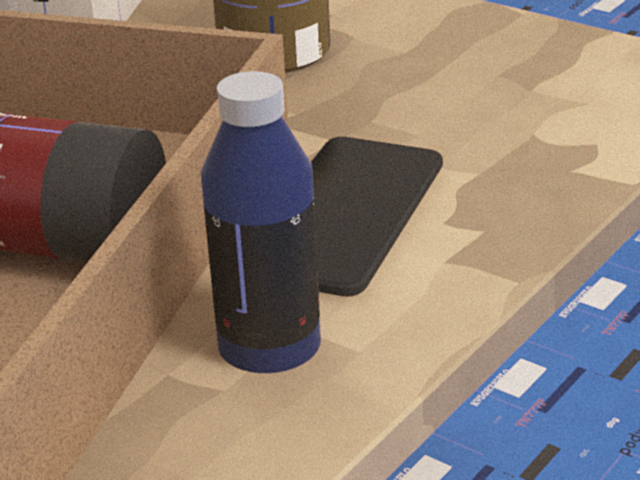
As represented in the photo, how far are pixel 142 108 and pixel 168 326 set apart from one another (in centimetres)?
22.0

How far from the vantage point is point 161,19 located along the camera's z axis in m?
1.073

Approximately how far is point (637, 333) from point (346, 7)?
812 millimetres

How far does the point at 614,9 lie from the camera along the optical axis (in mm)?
2574

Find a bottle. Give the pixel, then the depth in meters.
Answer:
(260, 231), 0.651 meters

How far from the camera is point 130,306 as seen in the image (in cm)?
68.3

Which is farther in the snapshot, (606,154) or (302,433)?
(606,154)

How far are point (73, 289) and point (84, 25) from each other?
0.989 feet

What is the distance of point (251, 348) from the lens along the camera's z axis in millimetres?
688

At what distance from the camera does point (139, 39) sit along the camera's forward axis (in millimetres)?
879

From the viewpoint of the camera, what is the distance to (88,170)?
2.405ft

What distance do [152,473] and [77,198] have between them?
16.7 cm

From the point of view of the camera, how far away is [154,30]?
2.862ft

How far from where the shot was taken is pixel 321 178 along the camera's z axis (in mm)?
840

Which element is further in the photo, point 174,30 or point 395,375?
point 174,30

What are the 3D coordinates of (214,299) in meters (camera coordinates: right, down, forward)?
(-0.052, 0.029, 0.692)

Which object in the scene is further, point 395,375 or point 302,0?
point 302,0

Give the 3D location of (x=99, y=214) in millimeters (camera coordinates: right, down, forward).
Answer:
(-115, -13, 731)
